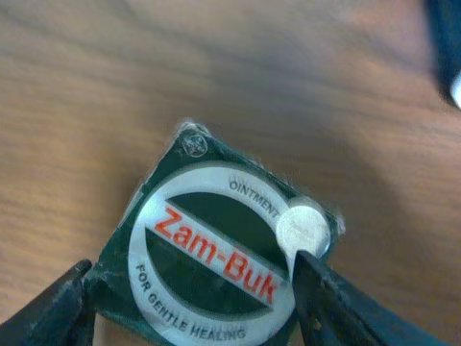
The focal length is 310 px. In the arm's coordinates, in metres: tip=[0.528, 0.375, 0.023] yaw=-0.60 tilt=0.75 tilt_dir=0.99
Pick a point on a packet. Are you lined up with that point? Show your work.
Packet: at (188, 279)
Where the gripper would land if lowered vertically: (188, 285)
Gap right in the picture ≈ 0.000 m
Gap up in the picture ≈ 0.001 m
Picture right, in the arm's axes = (cos(yaw), sin(yaw)) = (cos(-0.60), sin(-0.60)) = (0.825, -0.565)
Picture up, in the arm's axes = (-sin(yaw), cos(yaw)) = (0.565, 0.825)
Move = gap right × picture right + gap up × picture up = 0.000 × (0.825, -0.565) + 0.001 × (0.565, 0.825) = (0.001, 0.001) m
Target = tip + move = (0.528, 0.375) + (0.001, 0.001) = (0.529, 0.376) m
Length of the move = √(0.001² + 0.001²) = 0.001 m
Lined up (within 0.02 m)? 0.001 < 0.02, so yes
